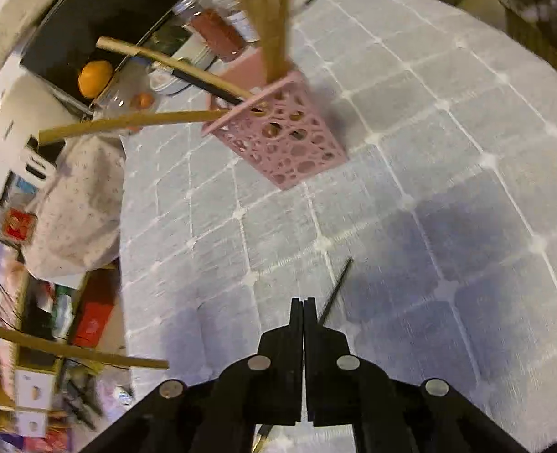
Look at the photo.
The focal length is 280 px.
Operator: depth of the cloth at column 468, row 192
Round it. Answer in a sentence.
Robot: The cloth at column 468, row 192 lies at roughly 17 centimeters from the camera.
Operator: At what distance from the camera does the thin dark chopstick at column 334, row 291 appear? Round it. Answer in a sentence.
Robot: The z-distance from the camera to the thin dark chopstick at column 334, row 291 is 20 centimeters.
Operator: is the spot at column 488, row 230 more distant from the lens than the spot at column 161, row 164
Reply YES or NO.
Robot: NO
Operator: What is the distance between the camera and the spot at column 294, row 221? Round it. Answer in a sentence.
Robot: The estimated depth of the spot at column 294, row 221 from the camera is 25 centimeters.
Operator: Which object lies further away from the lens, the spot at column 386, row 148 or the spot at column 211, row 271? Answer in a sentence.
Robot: Seen from the camera, of the spot at column 386, row 148 and the spot at column 211, row 271 the further one is the spot at column 211, row 271.
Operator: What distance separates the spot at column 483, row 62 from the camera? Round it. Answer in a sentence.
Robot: From the viewpoint of this photo, the spot at column 483, row 62 is 19 centimeters away.
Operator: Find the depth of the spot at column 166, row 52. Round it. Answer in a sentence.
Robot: Measured from the camera, the spot at column 166, row 52 is 43 centimeters away.
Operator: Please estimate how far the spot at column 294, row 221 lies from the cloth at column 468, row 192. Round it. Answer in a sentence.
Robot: The cloth at column 468, row 192 lies at a distance from the spot at column 294, row 221 of about 15 centimeters.
